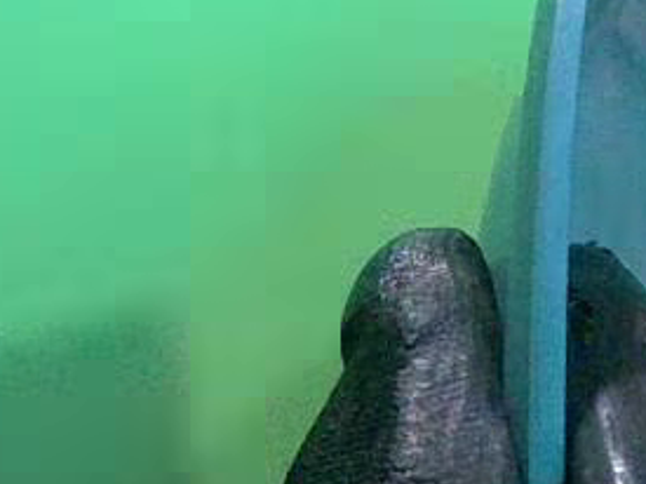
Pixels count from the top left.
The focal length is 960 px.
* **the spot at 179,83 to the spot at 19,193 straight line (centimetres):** 5.9
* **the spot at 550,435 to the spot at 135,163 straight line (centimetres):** 25.3
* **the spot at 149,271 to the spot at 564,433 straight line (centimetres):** 25.9
